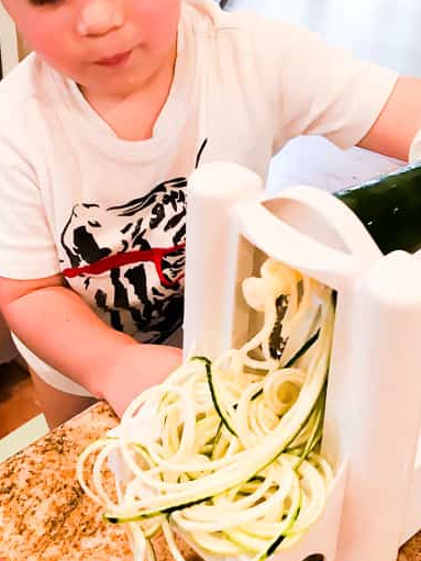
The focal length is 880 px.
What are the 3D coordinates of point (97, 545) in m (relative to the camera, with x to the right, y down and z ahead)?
(-0.07, 0.17, 0.57)

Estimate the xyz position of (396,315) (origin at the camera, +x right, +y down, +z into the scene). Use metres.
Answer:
(0.08, 0.02, 0.40)

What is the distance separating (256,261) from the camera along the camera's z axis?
0.49 m

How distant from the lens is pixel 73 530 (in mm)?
578

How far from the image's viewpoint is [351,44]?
148 inches

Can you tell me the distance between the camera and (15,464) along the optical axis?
623 mm

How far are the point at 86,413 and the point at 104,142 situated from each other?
1.00ft

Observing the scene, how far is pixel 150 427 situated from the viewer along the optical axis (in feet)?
1.54

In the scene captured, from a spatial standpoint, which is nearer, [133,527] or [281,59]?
[133,527]

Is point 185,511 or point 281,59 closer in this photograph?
point 185,511

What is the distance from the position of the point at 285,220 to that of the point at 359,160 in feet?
8.42

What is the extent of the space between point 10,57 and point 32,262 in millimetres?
792

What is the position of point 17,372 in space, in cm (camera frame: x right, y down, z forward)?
(-44, 21, 200)

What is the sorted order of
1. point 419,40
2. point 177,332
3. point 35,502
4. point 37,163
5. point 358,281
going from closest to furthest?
point 358,281 < point 35,502 < point 37,163 < point 177,332 < point 419,40

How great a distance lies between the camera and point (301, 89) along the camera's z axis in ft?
3.15

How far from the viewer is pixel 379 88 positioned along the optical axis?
3.07ft

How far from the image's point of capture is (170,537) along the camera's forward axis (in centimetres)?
46

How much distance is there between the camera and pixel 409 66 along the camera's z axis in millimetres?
3597

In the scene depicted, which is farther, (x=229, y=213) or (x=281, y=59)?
(x=281, y=59)

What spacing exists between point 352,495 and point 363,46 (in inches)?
137

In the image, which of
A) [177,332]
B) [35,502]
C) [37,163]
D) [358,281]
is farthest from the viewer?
[177,332]

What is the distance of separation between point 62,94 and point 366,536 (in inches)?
21.4

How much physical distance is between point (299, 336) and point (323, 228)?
63mm
